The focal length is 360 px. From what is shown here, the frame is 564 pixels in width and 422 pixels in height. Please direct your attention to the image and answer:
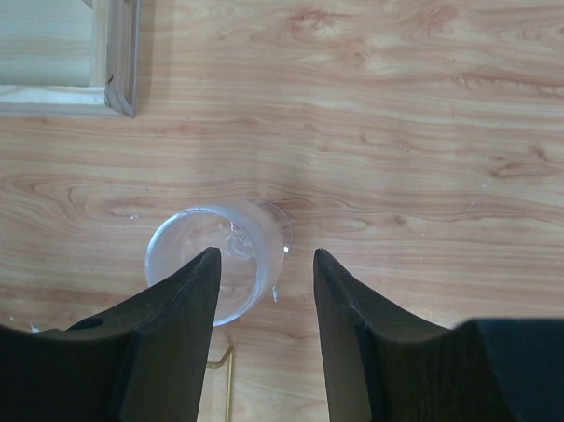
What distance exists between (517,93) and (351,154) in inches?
6.34

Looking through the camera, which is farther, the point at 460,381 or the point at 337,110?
the point at 337,110

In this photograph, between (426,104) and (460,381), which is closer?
(460,381)

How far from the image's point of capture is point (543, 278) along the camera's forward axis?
332 millimetres

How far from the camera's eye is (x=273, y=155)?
0.35 metres

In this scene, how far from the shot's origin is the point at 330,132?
344mm

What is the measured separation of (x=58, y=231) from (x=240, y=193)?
191mm

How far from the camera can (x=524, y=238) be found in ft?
1.09

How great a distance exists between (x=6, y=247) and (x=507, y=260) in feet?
1.63

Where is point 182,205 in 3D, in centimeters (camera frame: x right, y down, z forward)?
(-9.8, -0.6, 35.6)

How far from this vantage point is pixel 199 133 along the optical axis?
35.3 cm

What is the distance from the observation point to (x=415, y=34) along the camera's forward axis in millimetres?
336

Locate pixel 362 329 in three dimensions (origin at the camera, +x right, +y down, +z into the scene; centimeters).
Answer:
(1.5, 2.3, 7.0)

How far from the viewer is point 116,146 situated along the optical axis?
0.36 m

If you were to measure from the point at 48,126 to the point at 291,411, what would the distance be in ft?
1.23

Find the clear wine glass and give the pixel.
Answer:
(186, 255)

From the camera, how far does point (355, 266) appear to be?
344 millimetres
